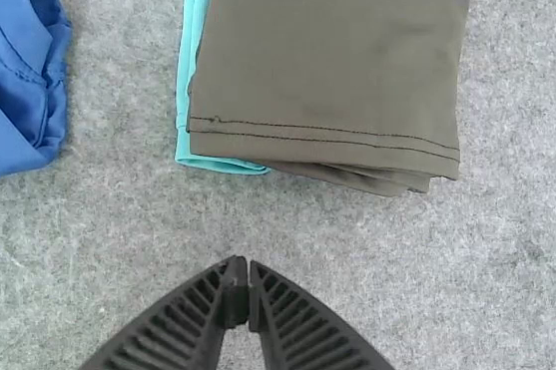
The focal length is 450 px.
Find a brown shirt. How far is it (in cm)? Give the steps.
Position in the image: (331, 57)
Edges: (179, 57), (458, 79)
Size in the image = √((458 - 179)² + (79 - 57)²) = 280 px
Actual size ≈ 16.1 cm
Distance from the camera = focal length × actual size / size in the image = 450 × 16.1 / 280 = 25.9 cm
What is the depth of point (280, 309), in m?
0.11
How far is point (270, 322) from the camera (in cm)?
10.6
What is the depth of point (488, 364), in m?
0.30
